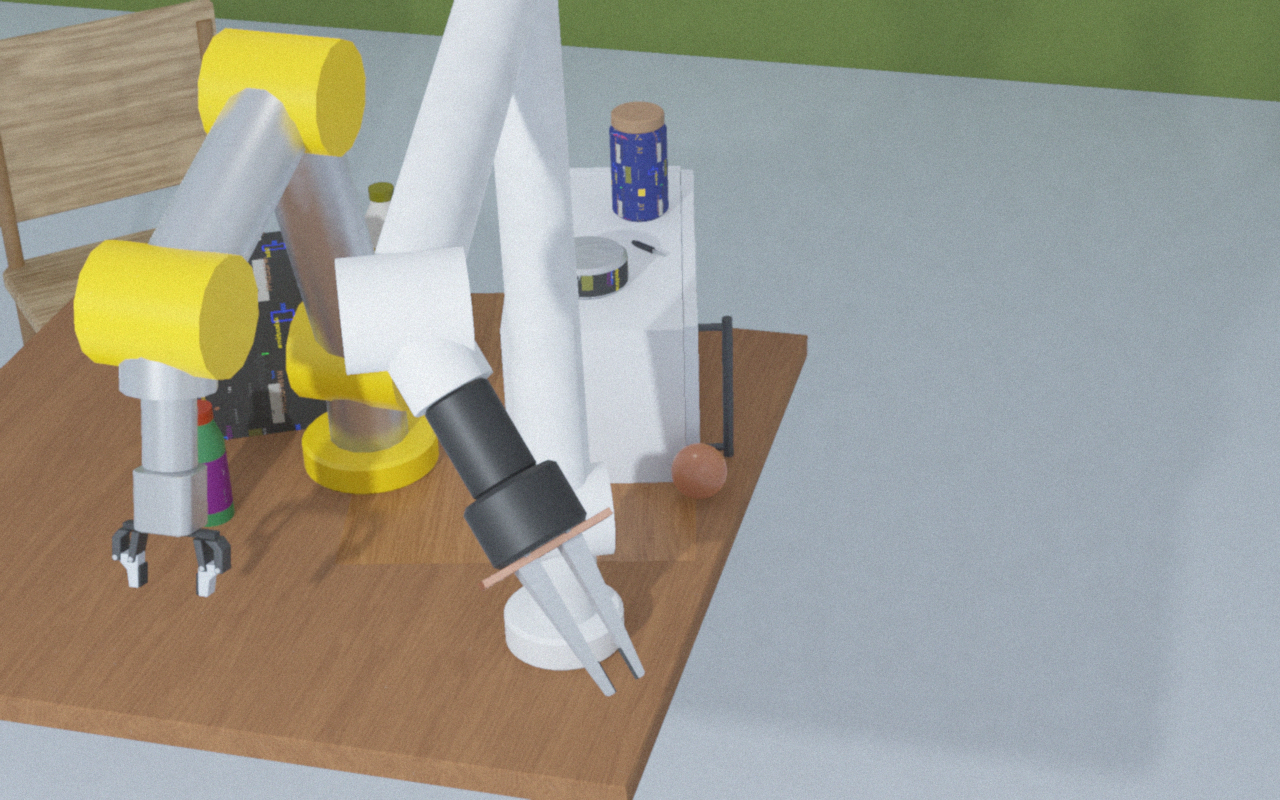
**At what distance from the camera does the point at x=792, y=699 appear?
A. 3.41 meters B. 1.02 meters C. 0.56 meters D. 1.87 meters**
A

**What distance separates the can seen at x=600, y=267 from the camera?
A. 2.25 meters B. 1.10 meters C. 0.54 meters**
A

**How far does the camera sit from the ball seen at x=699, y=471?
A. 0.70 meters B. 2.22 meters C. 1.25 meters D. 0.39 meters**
B

